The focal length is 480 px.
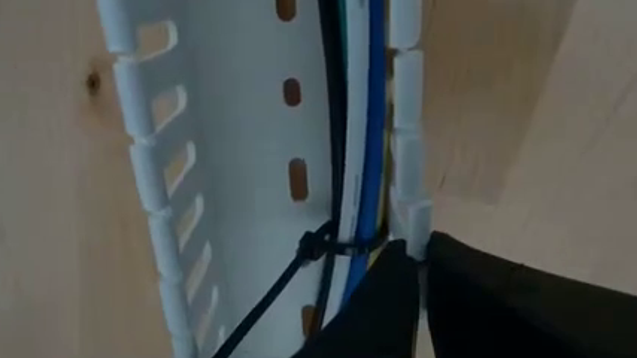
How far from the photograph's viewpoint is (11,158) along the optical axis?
0.482ft

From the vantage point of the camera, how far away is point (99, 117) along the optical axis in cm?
13.9

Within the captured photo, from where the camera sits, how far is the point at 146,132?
12.9 centimetres

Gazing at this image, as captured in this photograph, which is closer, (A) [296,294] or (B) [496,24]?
(B) [496,24]

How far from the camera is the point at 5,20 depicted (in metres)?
0.13

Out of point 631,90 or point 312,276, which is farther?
point 312,276

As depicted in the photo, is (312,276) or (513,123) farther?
(312,276)

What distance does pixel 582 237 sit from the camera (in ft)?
0.47

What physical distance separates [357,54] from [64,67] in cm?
7.7

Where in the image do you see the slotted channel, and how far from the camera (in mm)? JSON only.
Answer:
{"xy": [220, 126], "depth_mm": 139}

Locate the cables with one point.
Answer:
(360,79)

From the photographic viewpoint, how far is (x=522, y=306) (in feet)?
0.19

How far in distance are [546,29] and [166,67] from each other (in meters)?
0.10

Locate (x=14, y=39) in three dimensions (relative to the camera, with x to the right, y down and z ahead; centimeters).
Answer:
(-7.7, -3.6, 13.3)

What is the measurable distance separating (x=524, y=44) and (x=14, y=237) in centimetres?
16.0

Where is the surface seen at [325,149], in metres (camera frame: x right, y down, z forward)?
(0.003, -0.008, 0.140)

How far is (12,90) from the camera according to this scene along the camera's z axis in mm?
139

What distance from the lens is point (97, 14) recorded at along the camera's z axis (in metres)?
0.13
